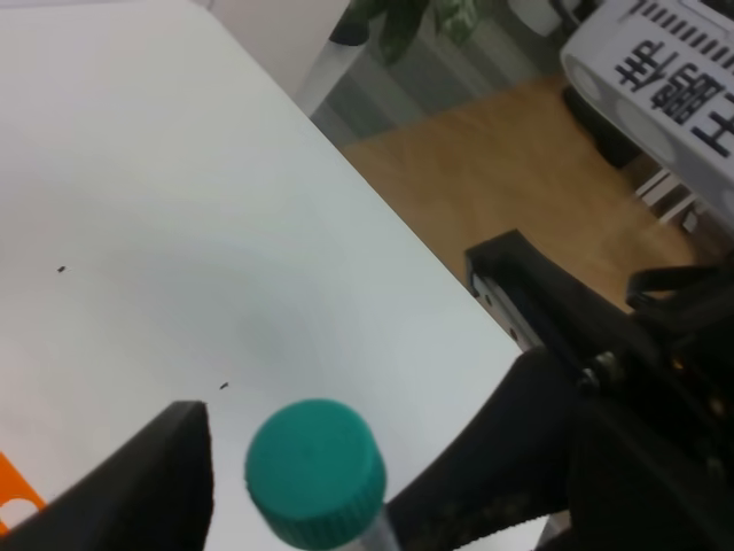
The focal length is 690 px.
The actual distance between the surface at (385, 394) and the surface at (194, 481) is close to 41 cm.
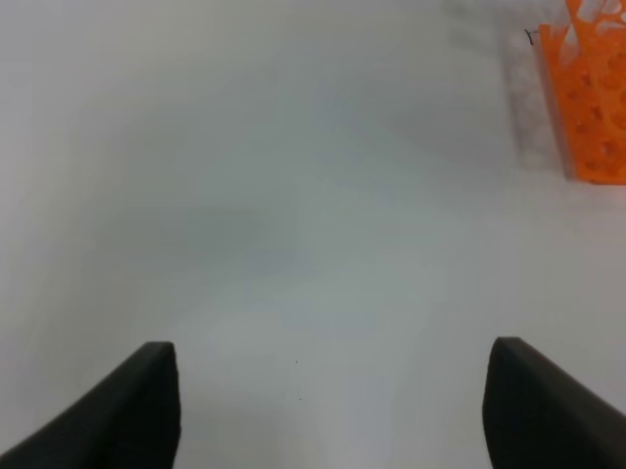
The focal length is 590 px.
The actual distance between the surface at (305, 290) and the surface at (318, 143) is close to 12 cm.
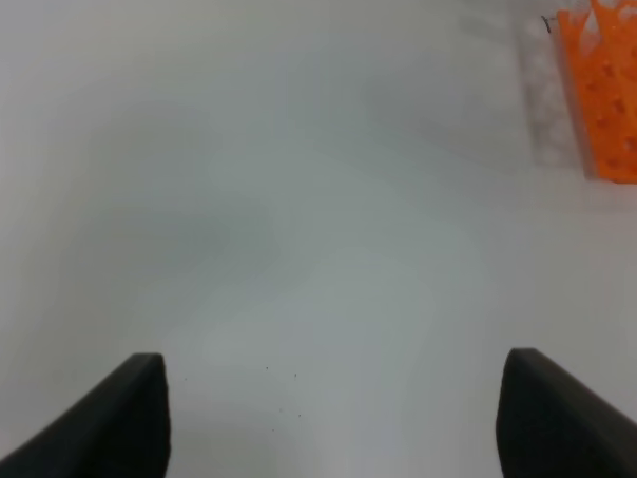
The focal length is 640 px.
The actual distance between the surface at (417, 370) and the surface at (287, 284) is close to 9 cm.
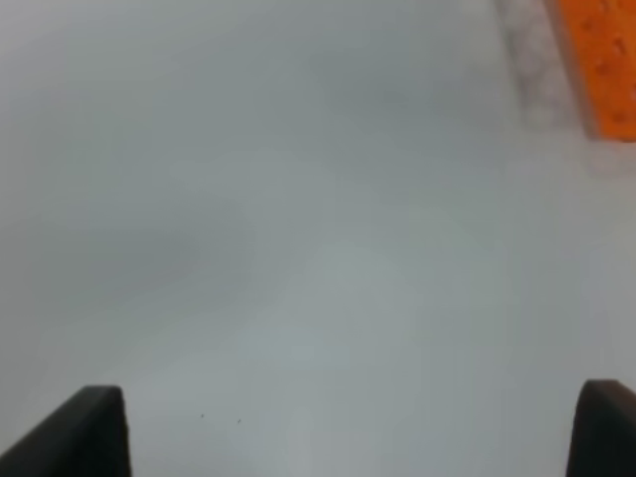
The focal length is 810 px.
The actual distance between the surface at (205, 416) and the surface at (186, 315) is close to 5 cm.
